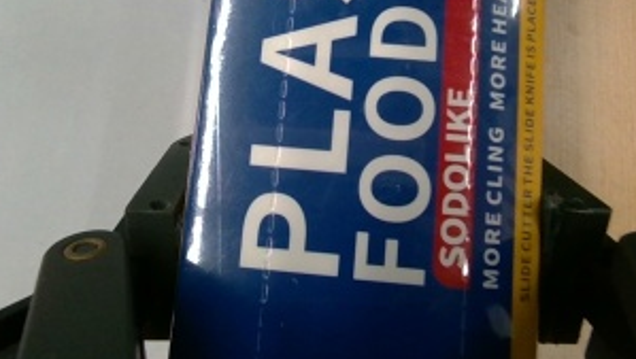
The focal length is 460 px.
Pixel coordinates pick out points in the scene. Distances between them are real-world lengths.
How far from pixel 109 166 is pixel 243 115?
0.364ft

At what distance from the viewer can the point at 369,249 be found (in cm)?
7.1

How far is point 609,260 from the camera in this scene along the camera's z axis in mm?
74

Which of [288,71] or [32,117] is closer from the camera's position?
[288,71]

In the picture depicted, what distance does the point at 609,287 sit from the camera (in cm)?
7.1

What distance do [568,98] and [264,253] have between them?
0.162 metres

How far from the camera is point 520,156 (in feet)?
0.239

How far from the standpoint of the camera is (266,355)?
6.9 centimetres

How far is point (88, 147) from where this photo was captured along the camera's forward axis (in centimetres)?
16.5

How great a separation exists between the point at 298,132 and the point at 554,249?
1.76 inches

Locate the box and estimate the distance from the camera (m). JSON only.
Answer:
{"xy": [366, 166], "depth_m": 0.072}

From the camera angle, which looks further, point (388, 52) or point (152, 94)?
point (152, 94)

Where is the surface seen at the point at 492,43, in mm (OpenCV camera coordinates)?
(28, -22, 74)

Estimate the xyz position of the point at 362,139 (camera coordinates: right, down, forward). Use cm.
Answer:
(0.7, -0.6, 7.3)

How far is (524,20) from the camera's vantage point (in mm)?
74

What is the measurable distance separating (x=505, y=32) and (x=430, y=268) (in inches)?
1.54

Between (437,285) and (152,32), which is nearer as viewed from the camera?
(437,285)

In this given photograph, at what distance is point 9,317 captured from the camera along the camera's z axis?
0.222 ft
